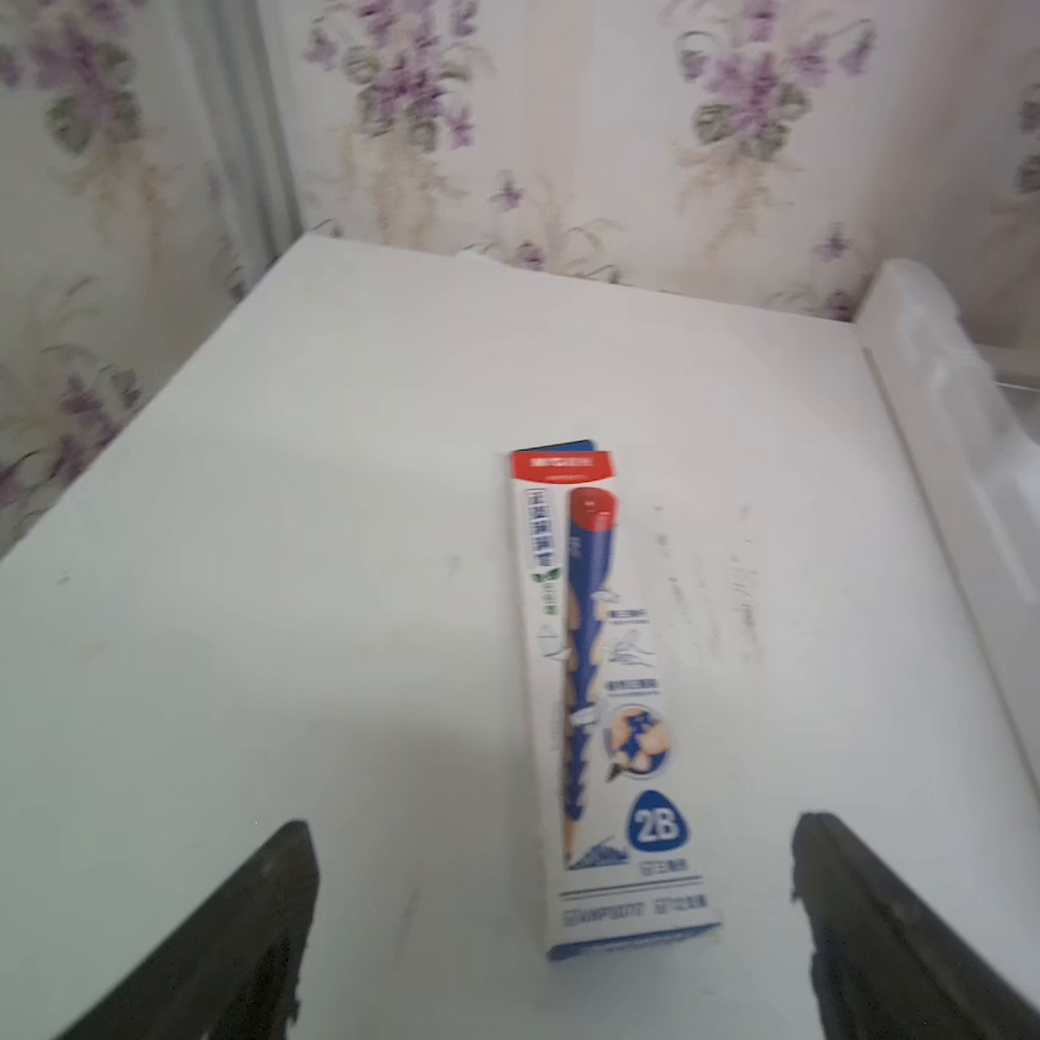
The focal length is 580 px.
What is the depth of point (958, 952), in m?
0.07
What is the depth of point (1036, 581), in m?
0.21
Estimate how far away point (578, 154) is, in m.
0.39
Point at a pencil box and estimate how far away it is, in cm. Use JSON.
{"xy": [595, 683], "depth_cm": 19.5}
